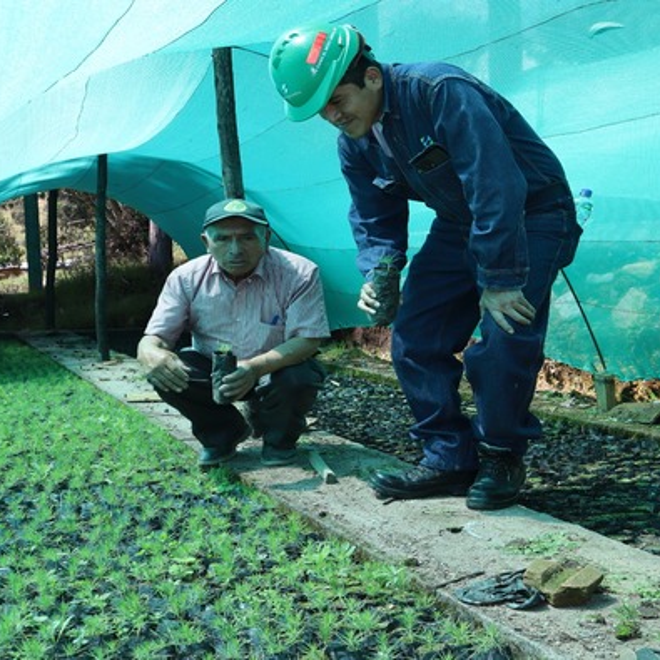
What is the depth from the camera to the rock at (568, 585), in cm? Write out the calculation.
Opposite edges: (523, 577), (603, 580)
Actual size parallel to the image plane ≈ 17.4 cm
Apparent size = √((603 - 523)² + (580 - 577)²) = 80 px
Focal length ≈ 910 px
Depth = focal length × actual size / apparent size = 910 × 17.4 / 80 = 197.9 cm
